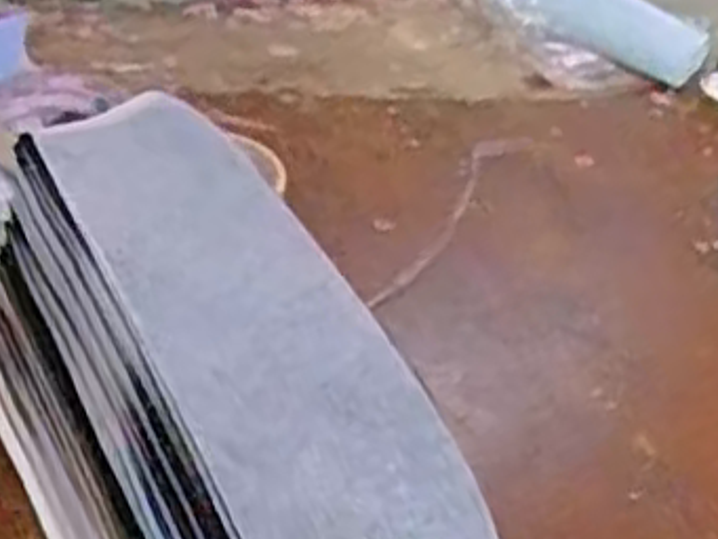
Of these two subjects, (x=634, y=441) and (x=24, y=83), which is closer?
(x=634, y=441)

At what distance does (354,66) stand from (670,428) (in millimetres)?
367

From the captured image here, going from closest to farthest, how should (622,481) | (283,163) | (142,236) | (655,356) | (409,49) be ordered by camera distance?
(142,236) < (622,481) < (655,356) < (283,163) < (409,49)

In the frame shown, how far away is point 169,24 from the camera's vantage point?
86.3 centimetres

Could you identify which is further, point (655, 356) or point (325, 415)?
point (655, 356)

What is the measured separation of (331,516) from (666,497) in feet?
0.816

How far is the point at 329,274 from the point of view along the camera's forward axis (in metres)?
0.442

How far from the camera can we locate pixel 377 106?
0.807m

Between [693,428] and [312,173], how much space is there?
25.2 centimetres

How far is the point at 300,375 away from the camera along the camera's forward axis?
1.310ft

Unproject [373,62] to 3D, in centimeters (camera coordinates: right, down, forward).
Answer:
(1.0, -14.3, 87.6)

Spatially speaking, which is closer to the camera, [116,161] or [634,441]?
[116,161]

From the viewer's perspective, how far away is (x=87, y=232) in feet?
1.477

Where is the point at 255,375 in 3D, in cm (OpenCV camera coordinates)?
(-3.3, 3.3, 39.8)

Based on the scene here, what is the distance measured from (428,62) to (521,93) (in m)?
0.076

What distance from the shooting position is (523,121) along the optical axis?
810mm

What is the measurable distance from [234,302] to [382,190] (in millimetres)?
315

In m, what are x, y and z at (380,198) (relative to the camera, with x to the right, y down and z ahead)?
(0.012, -0.040, 0.724)

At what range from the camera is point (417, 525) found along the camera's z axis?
0.363m

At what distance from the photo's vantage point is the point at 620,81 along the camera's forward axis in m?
0.873

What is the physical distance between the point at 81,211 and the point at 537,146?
391mm

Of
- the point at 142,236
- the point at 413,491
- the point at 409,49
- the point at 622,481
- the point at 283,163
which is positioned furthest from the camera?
the point at 409,49

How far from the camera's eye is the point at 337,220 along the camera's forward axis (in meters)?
0.692
